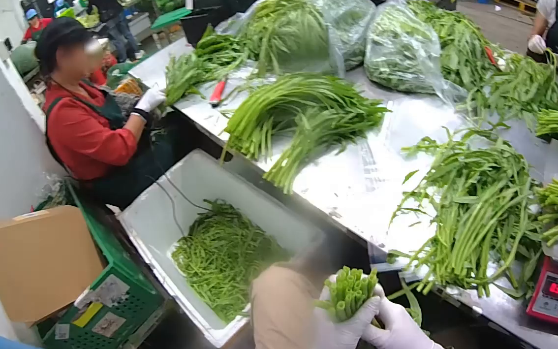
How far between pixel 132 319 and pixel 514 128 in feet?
4.488

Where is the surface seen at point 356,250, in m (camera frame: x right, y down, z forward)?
(0.207, 0.207, 0.776)

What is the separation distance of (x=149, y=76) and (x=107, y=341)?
1.204m

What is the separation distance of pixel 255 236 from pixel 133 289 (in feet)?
1.791

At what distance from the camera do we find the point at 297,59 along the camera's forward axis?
102.2cm

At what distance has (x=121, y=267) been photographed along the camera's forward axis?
2.551 feet

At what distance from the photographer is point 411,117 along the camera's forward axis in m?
0.760

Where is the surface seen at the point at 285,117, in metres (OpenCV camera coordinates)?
(0.016, -0.156, 0.827)

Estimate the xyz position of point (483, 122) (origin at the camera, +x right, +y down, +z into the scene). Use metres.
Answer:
(0.588, -0.149, 0.719)

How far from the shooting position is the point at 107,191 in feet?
3.764

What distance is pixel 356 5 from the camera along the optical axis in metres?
0.939

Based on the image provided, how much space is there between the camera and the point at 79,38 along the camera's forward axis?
806 millimetres

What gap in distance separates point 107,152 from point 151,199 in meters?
0.283

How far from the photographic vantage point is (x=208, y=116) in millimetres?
993

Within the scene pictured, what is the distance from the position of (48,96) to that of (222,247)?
90.2cm

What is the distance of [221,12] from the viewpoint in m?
1.324

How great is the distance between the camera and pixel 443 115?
30.30 inches
